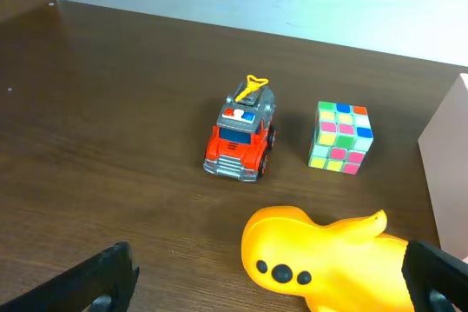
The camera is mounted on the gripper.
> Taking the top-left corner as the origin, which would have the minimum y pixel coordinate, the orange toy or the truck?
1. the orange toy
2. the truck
2.
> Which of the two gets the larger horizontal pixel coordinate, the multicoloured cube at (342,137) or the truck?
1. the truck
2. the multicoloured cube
2.
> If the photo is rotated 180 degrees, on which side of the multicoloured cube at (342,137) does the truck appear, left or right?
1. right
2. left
1.
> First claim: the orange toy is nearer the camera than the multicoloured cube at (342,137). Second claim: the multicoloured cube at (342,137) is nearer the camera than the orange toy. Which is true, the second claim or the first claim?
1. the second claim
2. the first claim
2.
